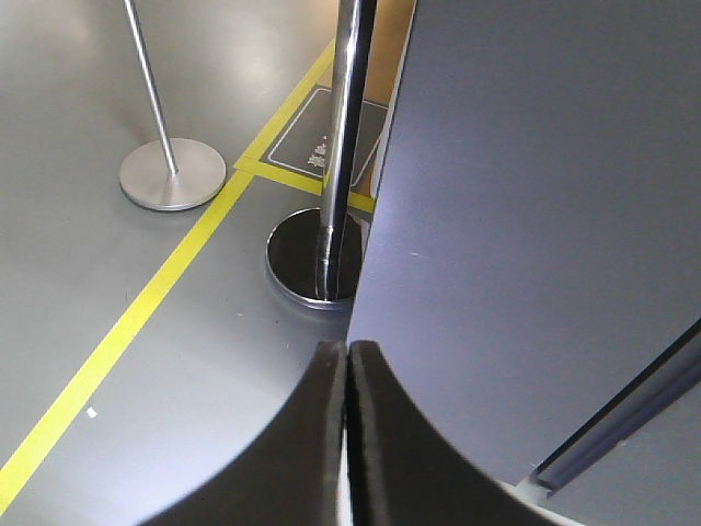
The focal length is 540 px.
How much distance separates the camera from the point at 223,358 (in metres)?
1.17

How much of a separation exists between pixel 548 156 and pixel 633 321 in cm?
24.4

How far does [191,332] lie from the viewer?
120.2 cm

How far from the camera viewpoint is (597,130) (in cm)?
47.8

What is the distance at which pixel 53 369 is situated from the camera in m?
1.11

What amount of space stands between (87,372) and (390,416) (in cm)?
119.3

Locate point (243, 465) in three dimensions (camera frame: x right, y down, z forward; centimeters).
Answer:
(-1.5, 3.0, 7.3)

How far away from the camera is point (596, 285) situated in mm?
601

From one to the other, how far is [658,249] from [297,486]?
56.8 centimetres

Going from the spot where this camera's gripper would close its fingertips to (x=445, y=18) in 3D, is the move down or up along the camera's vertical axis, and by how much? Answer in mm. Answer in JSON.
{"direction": "up", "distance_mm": 217}

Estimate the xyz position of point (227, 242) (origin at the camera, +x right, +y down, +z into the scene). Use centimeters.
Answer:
(-31.7, -0.2, 138.2)

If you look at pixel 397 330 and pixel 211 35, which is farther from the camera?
pixel 211 35

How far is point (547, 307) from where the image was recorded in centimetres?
65.0

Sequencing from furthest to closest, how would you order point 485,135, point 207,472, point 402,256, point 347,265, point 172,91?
point 172,91 → point 347,265 → point 207,472 → point 402,256 → point 485,135

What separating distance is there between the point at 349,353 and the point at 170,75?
6.474 feet

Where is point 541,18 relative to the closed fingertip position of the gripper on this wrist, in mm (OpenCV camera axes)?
(148, -207, 308)

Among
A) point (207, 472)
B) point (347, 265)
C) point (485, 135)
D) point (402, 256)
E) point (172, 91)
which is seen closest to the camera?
point (485, 135)

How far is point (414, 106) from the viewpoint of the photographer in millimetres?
521

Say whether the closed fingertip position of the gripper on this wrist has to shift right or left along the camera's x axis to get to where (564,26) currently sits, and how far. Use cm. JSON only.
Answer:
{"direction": "right", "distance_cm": 16.6}

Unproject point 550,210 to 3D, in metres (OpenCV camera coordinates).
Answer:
(0.201, -0.033, 0.552)

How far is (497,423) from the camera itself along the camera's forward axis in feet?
2.83

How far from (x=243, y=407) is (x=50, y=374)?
0.40 metres

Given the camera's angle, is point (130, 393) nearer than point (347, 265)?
Yes

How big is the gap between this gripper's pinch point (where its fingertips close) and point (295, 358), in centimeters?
108.7

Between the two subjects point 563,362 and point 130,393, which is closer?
point 563,362

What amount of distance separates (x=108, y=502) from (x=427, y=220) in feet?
2.55

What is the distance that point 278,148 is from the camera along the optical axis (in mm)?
1653
